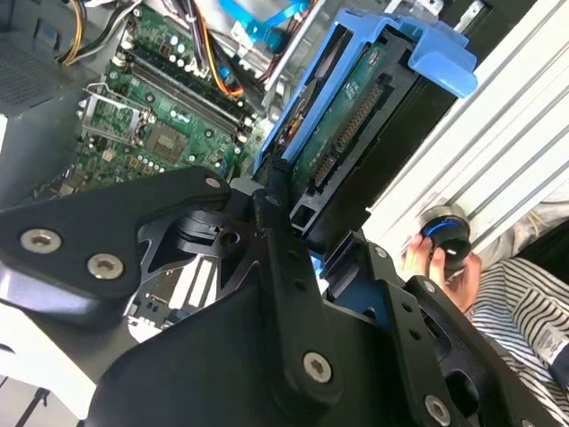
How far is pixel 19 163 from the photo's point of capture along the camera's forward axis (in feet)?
1.066

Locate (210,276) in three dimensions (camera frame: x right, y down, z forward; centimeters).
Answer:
(-10.2, 8.6, 48.9)

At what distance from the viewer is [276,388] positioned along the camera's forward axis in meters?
0.060

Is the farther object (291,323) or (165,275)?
(165,275)

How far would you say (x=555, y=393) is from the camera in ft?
2.050

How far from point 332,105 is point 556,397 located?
760 millimetres

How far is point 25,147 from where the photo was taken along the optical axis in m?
0.320

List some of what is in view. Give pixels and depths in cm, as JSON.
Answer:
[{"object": "disk", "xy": [357, 115], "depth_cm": 11.6}]

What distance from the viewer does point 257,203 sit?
0.115 m

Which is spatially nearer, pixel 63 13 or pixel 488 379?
pixel 488 379

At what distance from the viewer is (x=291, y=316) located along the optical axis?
71mm

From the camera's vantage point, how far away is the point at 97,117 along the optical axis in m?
0.410

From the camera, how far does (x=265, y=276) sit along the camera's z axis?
0.083 meters

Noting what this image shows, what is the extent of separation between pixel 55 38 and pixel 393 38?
409 millimetres

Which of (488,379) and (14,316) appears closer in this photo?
(14,316)

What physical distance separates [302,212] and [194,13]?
25.3 centimetres

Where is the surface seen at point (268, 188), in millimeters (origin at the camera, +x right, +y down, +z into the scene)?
(-6, -9, 129)

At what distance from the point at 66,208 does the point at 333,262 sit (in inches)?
3.58
